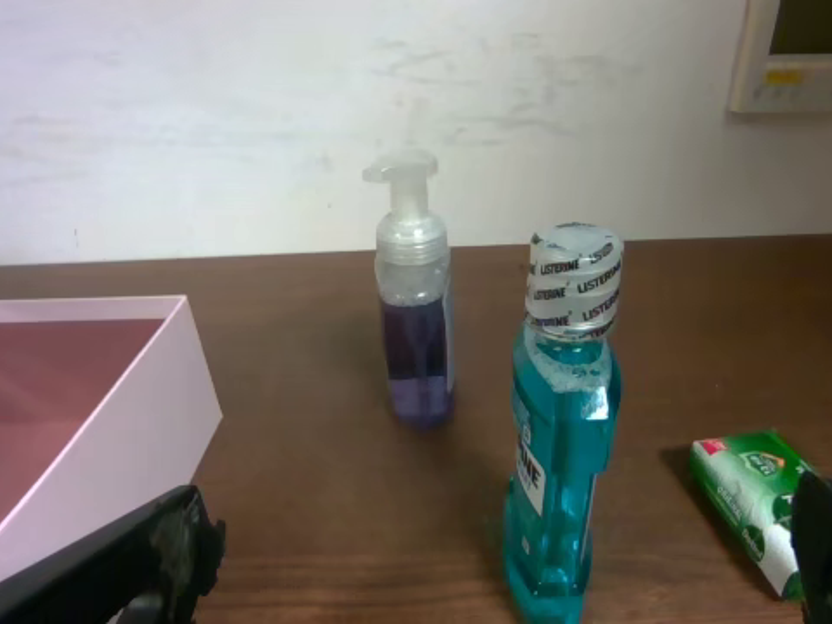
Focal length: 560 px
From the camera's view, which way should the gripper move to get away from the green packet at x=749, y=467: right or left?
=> left
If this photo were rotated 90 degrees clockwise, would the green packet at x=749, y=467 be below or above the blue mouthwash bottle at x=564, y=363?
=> below
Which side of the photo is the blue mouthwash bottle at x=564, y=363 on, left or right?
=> right
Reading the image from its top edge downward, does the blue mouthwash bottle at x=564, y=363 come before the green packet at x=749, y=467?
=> yes
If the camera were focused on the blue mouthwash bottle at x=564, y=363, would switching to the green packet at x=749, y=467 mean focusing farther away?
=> yes
